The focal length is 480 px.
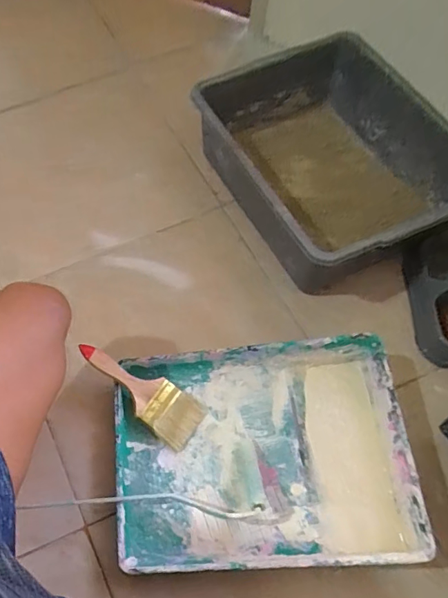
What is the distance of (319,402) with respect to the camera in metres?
0.664

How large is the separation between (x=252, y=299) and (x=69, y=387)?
0.978 ft

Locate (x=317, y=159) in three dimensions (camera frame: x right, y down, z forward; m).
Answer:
(0.145, -0.219, 0.878)

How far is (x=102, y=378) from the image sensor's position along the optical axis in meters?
0.652

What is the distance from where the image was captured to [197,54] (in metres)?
1.017

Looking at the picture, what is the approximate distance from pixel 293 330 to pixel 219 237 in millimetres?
199

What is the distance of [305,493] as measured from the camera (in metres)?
0.583

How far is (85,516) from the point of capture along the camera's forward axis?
1.831ft

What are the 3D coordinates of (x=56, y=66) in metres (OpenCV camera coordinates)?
(-0.321, -0.432, 0.962)

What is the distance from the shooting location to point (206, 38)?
3.326 ft

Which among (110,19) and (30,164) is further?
(110,19)

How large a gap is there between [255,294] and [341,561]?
378mm

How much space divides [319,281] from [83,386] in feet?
1.258

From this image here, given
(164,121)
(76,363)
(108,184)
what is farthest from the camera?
(164,121)

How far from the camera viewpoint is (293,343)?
2.099ft

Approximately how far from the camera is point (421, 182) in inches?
31.70

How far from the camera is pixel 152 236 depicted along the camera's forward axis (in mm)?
811

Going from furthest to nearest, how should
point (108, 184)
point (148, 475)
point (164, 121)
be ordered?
point (164, 121) → point (108, 184) → point (148, 475)

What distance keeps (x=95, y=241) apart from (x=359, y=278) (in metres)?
0.418

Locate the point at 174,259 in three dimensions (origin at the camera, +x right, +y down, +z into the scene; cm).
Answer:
(-8.1, -5.9, 79.1)

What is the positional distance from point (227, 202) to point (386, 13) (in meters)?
0.474

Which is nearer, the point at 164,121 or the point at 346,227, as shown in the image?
the point at 346,227

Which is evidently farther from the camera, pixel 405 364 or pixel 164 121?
pixel 164 121
